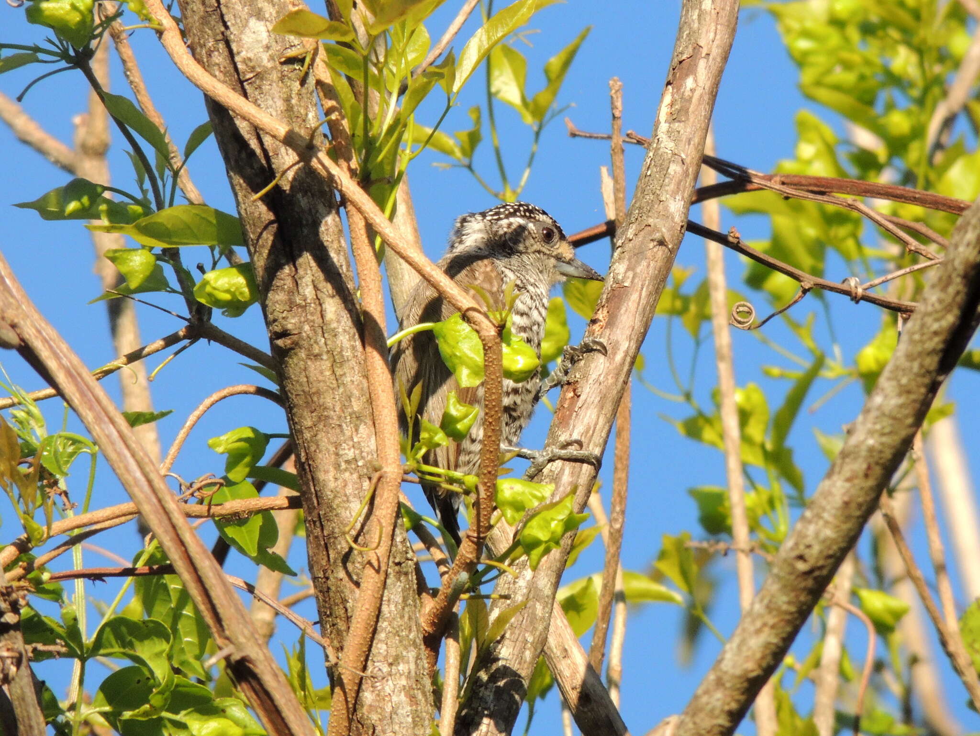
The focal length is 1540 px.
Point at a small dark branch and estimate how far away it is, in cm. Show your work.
Pixel: (795, 273)
Endpoints: (687, 226), (908, 314)
Size in the image = √((908 - 687)² + (314 - 226)²) = 238 px
Real size ≈ 6.2 cm
Depth = focal length × real size / size in the image = 1540 × 6.2 / 238 = 40.1 cm
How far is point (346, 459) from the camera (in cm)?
32.8
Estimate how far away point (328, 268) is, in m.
0.332
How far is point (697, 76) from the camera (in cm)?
39.2
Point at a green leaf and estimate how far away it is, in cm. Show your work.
Pixel: (182, 228)
Endpoints: (90, 228), (241, 228)
Size in the image = 241 - 90 = 151 px
Real size ≈ 3.4 cm
Depth = focal length × real size / size in the image = 1540 × 3.4 / 151 = 34.7 cm
